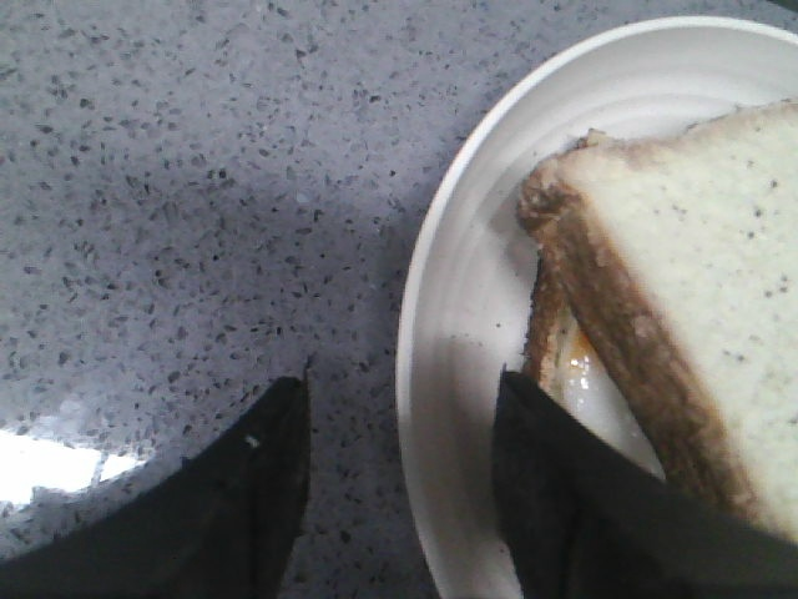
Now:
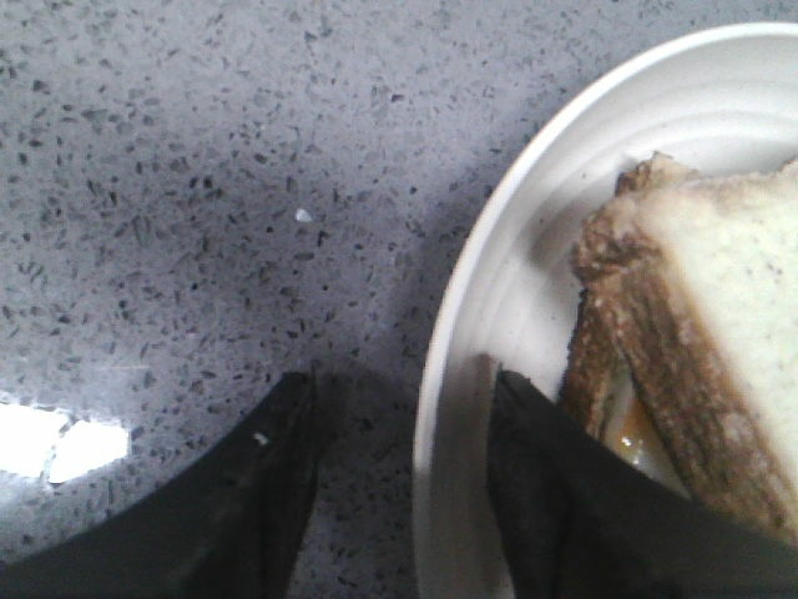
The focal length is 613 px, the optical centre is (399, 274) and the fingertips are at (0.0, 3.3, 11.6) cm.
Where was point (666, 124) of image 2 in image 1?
[603, 107]
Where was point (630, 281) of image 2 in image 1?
[561, 225]
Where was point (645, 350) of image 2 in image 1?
[576, 278]
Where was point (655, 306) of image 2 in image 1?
[580, 241]
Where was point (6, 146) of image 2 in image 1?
[61, 151]
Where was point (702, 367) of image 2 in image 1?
[615, 283]
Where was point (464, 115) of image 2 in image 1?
[432, 110]
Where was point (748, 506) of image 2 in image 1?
[662, 391]
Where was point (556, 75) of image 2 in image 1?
[509, 74]
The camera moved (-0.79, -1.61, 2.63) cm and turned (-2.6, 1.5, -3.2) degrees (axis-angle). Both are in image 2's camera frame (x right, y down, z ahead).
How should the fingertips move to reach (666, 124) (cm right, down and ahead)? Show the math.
Same point in image 1: (603, 107)
Lens distortion: small
Without the rotation = (603, 107) rotated by (2.6, -1.5, 3.2) degrees = (598, 90)
Disparity in x = 598 − 666 = -68 px
Pixels from centre = 598 − 399 = 199 px
Depth = (focal length × move right − pixels from centre × move ahead) ÷ disparity = (613 × (-0.79) − 199 × 2.63) ÷ (-68) = (-484.27 − 523.37) ÷ (-68) = -1007.64 ÷ (-68) = 14.8 cm
Right of the camera = (x − centre x) × depth ÷ focal length = (666 − 399) × 14.8 ÷ 613 = 6.4 cm
Down from the camera = (y − centre y) × depth ÷ focal length = (124 − 274) × 14.8 ÷ 613 = -3.6 cm
Offset = (right, down, depth) − fingertips = (6.4, -3.6, 14.8) − (0.0, 3.3, 11.6) = (6.4, -6.9, 3.2) cm
Between the fingers? no
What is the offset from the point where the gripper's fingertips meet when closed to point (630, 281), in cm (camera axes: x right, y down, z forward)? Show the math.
Same point in image 1: (561, 225)
Lens distortion: small
Without the rotation = (561, 225) rotated by (2.6, -1.5, 3.2) degrees = (548, 206)
Disparity in x = 548 − 630 = -82 px
Pixels from centre = 548 − 399 = 149 px
Depth = (focal length × move right − pixels from centre × move ahead) ÷ disparity = (613 × (-0.79) − 149 × 2.63) ÷ (-82) = (-484.27 − 391.87) ÷ (-82) = -876.14 ÷ (-82) = 10.7 cm
Right of the camera = (x − centre x) × depth ÷ focal length = (630 − 399) × 10.7 ÷ 613 = 4.0 cm
Down from the camera = (y − centre y) × depth ÷ focal length = (281 − 274) × 10.7 ÷ 613 = 0.1 cm
Offset = (right, down, depth) − fingertips = (4.0, 0.1, 10.7) − (0.0, 3.3, 11.6) = (4.0, -3.2, -0.9) cm
Between the fingers? no
